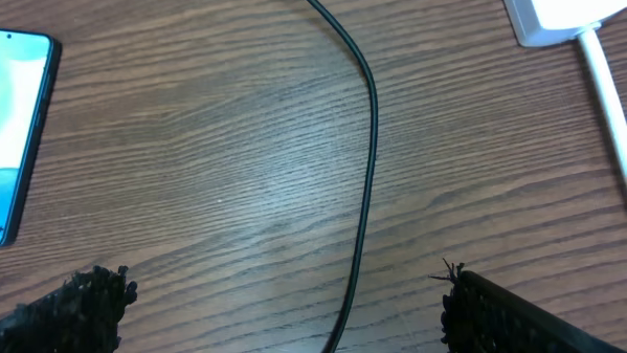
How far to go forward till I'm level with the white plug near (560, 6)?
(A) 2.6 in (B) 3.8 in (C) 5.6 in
(C) 5.6 in

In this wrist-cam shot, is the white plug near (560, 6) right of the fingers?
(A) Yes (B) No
(A) Yes

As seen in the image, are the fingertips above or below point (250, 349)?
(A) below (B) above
(B) above

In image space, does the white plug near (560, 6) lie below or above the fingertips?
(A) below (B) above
(B) above

